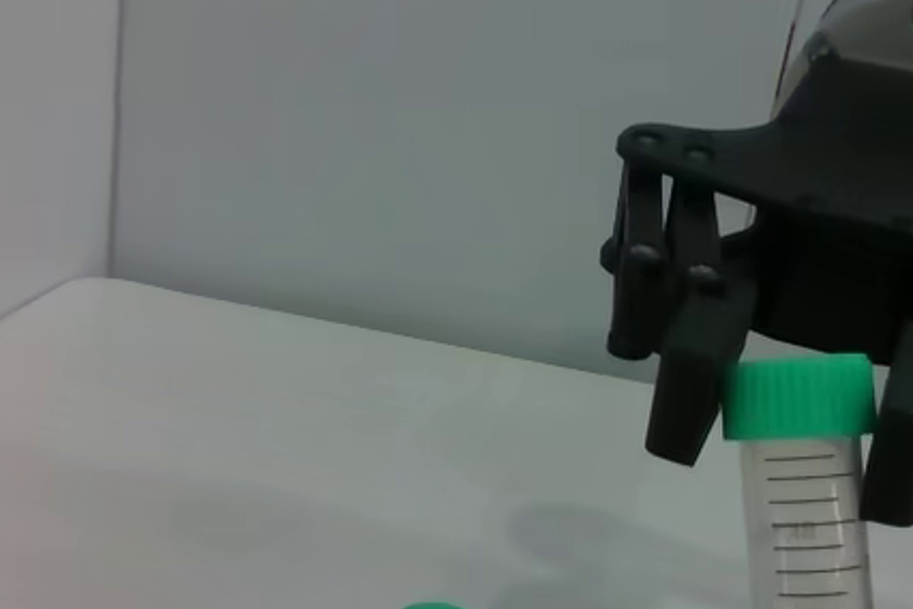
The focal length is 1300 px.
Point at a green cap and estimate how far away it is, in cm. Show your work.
Position in the image: (796, 395)
Endpoints: (796, 358), (799, 437)
Apparent size = sqrt((799 - 796)^2 + (437 - 358)^2) = 79 px
True size: about 1.4 cm
Distance = focal length * true size / apparent size = 1300 * 1.4 / 79 = 23.0 cm
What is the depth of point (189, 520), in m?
0.547
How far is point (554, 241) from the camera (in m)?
0.801
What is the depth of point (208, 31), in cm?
78.1
